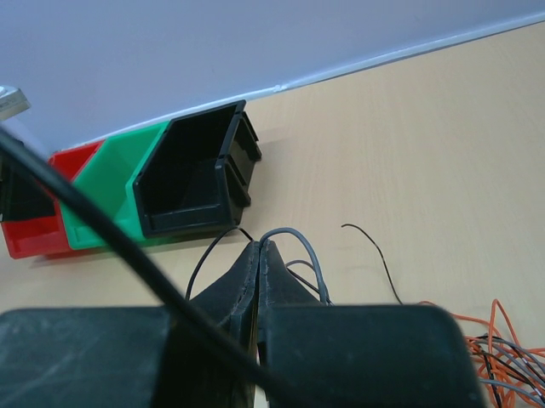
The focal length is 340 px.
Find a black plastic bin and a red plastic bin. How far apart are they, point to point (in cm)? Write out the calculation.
Black plastic bin: pixel (192, 183), depth ≈ 48.8 cm
Red plastic bin: pixel (32, 237), depth ≈ 46.1 cm
Gap in the image plane ≈ 22.9 cm
Depth gap = 48.8 − 46.1 = 2.7 cm
Straight-line distance = √(gap in the image plane² + depth gap²) = √(22.9² + 2.7²) = 23.1 cm
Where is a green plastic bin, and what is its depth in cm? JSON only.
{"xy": [106, 178], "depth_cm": 49.8}
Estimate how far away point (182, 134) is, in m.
0.488
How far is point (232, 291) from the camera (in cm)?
8.9
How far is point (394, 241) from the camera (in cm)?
30.6
